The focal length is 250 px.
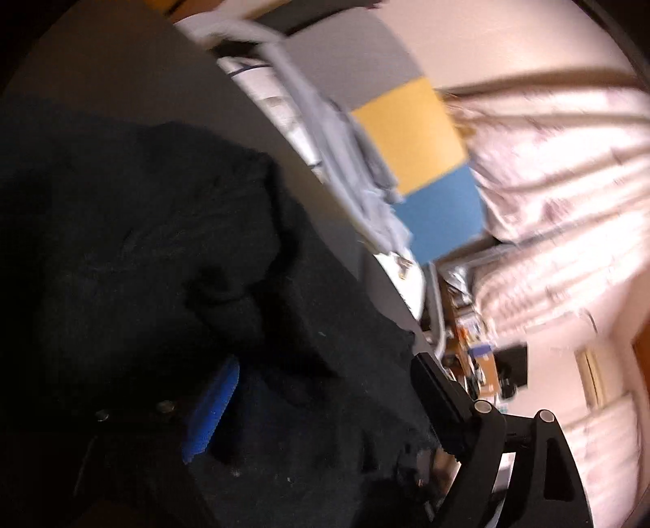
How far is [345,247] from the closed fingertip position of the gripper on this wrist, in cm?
21.3

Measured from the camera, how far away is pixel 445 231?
1.004m

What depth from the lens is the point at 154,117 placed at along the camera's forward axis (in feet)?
0.403

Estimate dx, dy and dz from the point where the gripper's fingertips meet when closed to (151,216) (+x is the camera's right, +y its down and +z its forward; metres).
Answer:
(-0.094, -0.072, -0.022)

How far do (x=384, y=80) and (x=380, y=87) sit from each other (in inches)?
1.36

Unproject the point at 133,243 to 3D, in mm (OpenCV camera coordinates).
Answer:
(-96, -21, 97)

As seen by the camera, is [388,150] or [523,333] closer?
[388,150]

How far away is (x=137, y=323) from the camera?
0.342 ft

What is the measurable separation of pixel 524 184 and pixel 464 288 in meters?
0.731

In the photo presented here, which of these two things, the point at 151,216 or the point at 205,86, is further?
the point at 205,86

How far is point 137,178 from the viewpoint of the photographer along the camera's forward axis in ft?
0.335

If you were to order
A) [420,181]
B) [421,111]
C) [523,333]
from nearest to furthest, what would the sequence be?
[421,111] → [420,181] → [523,333]

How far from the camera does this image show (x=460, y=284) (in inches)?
53.29

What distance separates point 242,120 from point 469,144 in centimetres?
104.4

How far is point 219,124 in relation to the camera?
184 millimetres

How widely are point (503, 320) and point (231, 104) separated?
197.7cm

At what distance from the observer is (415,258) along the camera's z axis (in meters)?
1.092

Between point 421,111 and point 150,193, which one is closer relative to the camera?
point 150,193

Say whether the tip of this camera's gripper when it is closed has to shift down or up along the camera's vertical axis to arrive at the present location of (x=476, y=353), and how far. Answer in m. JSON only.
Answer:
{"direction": "down", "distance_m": 0.569}

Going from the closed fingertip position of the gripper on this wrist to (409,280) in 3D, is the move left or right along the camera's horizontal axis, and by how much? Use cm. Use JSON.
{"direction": "right", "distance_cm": 31.6}

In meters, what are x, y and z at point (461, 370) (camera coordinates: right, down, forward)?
(0.916, 0.578, 1.422)

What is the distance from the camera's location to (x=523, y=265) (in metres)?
1.141

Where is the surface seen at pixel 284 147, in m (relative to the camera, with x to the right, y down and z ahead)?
(-0.050, -0.172, 0.276)

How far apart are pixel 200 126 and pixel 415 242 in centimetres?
100.3

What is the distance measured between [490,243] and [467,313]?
44.6 centimetres

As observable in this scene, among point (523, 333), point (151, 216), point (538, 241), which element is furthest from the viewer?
point (523, 333)

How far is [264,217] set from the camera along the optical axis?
17.5 centimetres
